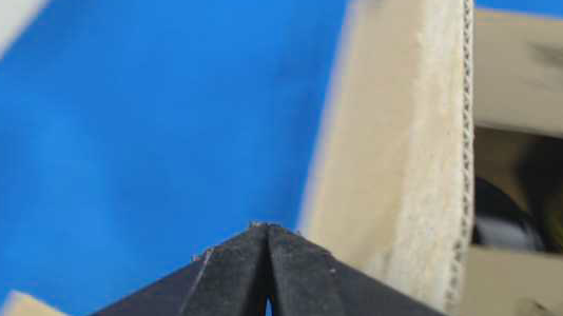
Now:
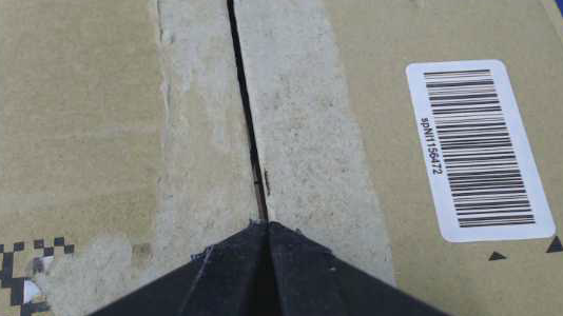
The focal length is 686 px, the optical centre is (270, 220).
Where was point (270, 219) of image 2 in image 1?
moved
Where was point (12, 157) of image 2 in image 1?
out of view
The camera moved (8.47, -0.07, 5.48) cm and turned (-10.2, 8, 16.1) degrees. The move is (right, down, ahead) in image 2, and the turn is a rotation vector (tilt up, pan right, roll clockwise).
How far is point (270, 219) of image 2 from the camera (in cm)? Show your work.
Same point in image 1: it moved, so can't triangulate
Depth: about 15.9 cm
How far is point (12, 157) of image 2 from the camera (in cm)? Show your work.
Same point in image 1: out of view, so can't triangulate
Depth: about 16.9 cm
